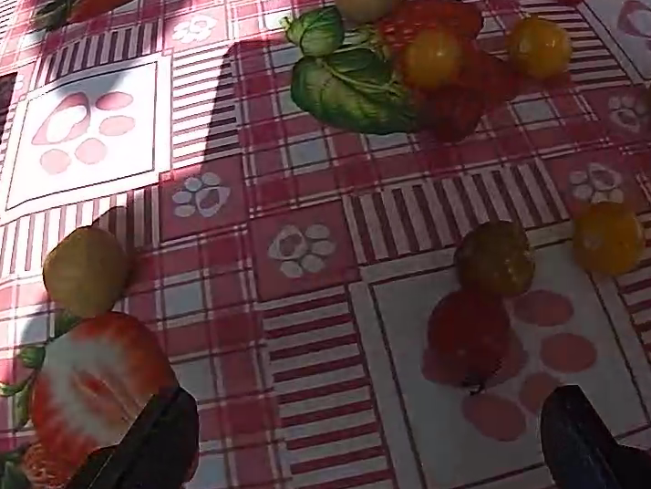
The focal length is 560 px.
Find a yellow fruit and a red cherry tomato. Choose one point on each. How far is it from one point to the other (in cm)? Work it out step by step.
Yellow fruit: at (87, 273), depth ~ 14.6 cm
Red cherry tomato: at (466, 322), depth ~ 13.3 cm
Difference across the image ~ 10.4 cm
Depth difference = 14.6 - 13.3 = 1.3 cm
Distance = sqrt(difference across the image**2 + depth difference**2) = sqrt(10.4**2 + 1.3**2) = 10.5 cm
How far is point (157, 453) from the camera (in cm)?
8.9
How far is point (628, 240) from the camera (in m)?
0.14
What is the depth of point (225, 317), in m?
0.16
